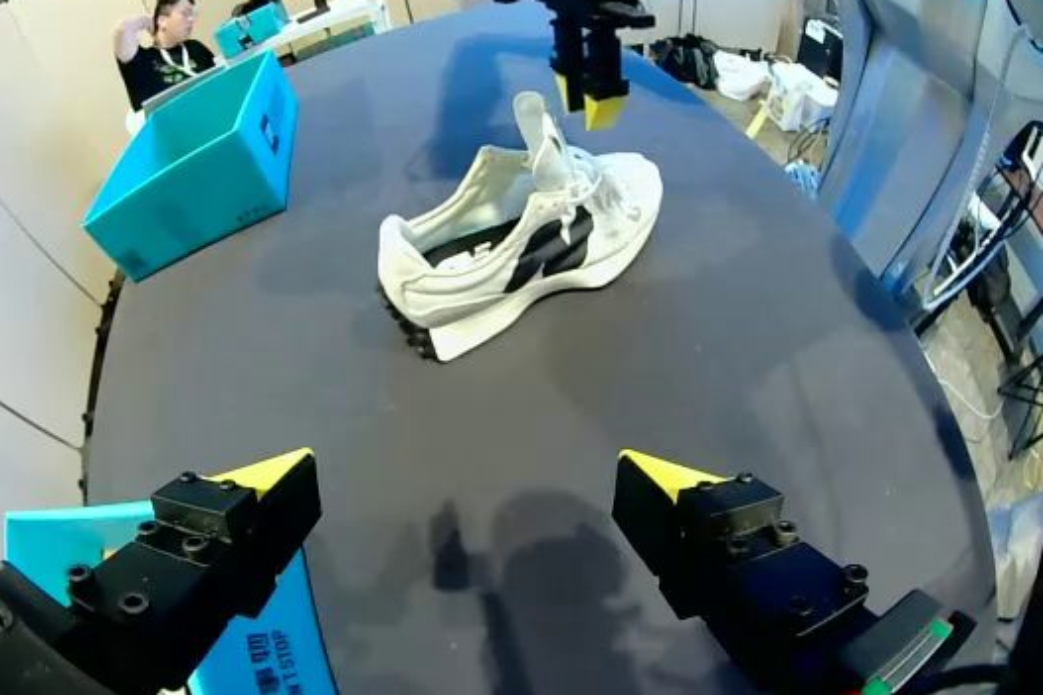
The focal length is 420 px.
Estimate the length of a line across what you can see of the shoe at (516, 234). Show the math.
True span ≈ 23.0 cm
Opposite edges: (406, 339), (600, 155)
Apparent span = √((600 - 406)² + (339 - 155)²) = 267 px
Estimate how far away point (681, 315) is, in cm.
33.6
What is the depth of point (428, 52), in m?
0.77
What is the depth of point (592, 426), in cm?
29.8
